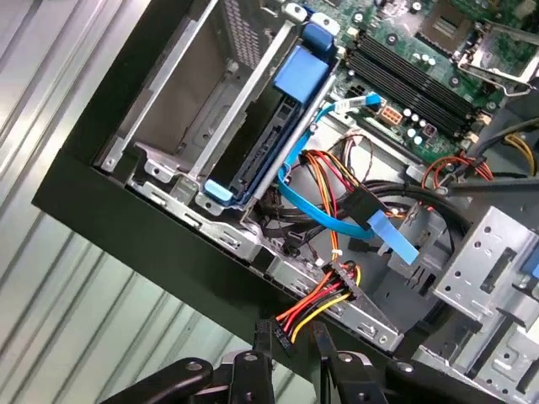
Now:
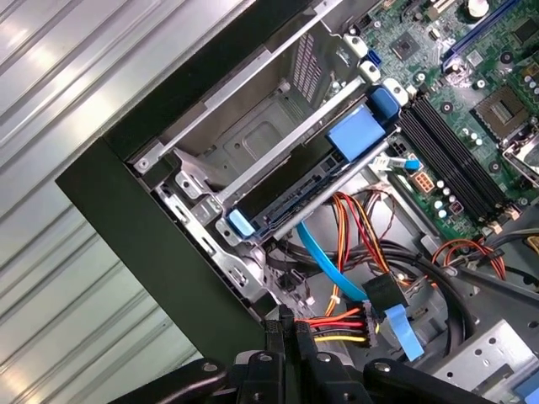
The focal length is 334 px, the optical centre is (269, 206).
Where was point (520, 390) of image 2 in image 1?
[527, 268]
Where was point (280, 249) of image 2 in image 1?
[274, 218]
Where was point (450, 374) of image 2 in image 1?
[457, 273]
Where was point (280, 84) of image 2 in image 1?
[228, 65]
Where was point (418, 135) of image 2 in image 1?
[372, 72]
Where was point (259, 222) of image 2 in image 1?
[236, 186]
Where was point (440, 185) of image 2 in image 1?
[408, 113]
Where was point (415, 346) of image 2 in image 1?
[410, 247]
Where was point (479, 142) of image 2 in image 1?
[432, 62]
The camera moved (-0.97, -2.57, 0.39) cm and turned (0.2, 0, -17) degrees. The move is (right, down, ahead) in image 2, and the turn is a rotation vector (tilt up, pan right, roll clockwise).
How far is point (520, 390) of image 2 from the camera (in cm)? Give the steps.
In image 1: (527, 268)
Lens distortion: small
With the camera's turn undone = (527, 268) rotated by (-0.2, 0, 17) degrees = (498, 342)
Disparity in y = 342 - 390 = -48 px
Pixels from centre = 342 - 206 = 136 px
Depth = (focal length · move down - pixels from centre · move ahead) / disparity = (334 · (-2.57) - 136 · 0.39) / (-48) = (-858.38 - 53.04) / (-48) = -911.42 / (-48) = 19.0 cm
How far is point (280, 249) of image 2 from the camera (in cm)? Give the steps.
In image 1: (274, 218)
Lens distortion: small
With the camera's turn undone = (274, 218) rotated by (-0.2, 0, 17) degrees = (270, 220)
Disparity in y = 220 - 249 = -29 px
Pixels from centre = 220 - 206 = 14 px
Depth = (focal length · move down - pixels from centre · move ahead) / disparity = (334 · (-2.57) - 14 · 0.39) / (-29) = (-858.38 - 5.46) / (-29) = -863.84 / (-29) = 29.8 cm
